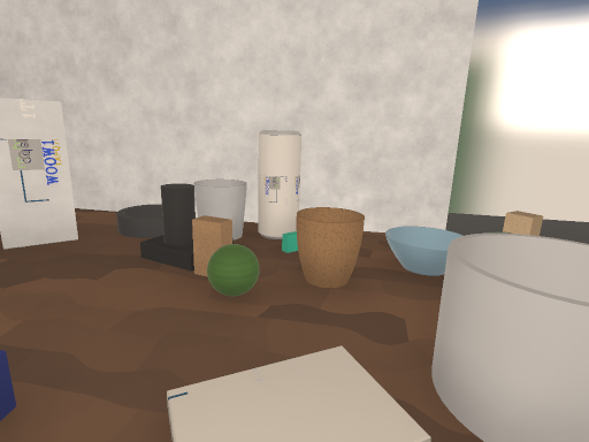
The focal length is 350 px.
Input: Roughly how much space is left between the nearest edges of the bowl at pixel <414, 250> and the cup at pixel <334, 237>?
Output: 40 millimetres
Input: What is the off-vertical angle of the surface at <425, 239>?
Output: 31°
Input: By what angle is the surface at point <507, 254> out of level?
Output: 90°
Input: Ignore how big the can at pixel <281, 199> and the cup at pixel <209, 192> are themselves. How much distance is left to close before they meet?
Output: 15 millimetres
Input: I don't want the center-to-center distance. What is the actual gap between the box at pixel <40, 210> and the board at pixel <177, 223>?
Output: 110 millimetres
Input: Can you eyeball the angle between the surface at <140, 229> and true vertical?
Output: 0°
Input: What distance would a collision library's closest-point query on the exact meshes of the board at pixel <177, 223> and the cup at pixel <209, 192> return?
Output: 16 millimetres
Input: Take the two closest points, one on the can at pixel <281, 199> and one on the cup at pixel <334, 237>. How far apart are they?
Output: 93 millimetres
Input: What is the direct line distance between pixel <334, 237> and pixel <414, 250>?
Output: 89 millimetres
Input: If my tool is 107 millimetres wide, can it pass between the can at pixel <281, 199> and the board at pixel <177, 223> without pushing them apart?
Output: No
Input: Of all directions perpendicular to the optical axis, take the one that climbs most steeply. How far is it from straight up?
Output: 14°
